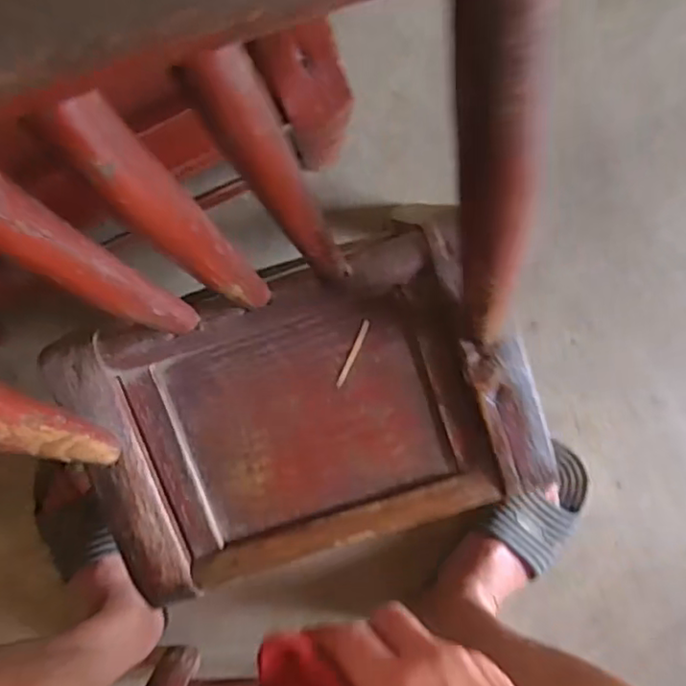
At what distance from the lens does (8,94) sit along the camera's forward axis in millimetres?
163

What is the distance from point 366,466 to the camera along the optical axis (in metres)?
0.506

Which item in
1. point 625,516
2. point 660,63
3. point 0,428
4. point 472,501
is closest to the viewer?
point 0,428

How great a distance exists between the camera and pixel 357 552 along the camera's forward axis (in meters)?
0.809

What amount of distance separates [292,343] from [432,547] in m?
0.415

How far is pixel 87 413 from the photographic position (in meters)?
0.471

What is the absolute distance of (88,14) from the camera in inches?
6.13

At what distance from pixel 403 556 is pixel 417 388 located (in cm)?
37.5

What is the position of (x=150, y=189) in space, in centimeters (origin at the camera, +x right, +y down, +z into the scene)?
(-7.3, -5.8, 23.9)

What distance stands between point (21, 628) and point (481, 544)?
568 millimetres

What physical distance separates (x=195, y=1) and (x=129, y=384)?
373 mm

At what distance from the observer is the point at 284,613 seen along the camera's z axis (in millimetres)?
818

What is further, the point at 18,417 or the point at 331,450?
the point at 331,450

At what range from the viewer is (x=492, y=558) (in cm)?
68.7

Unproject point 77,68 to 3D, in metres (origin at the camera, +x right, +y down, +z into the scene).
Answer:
(-0.069, -0.071, 0.164)

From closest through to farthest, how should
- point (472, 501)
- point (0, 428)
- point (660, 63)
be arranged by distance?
point (0, 428)
point (472, 501)
point (660, 63)

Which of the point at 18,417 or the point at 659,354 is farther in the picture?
the point at 659,354

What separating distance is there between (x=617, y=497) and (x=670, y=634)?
19.7 cm

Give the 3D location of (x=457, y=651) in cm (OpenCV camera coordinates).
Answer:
(5.6, 15.2, 30.6)

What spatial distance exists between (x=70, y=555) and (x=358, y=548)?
0.345 meters

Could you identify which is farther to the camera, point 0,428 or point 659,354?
point 659,354

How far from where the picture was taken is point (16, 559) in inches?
29.68

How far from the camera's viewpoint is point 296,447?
1.635ft
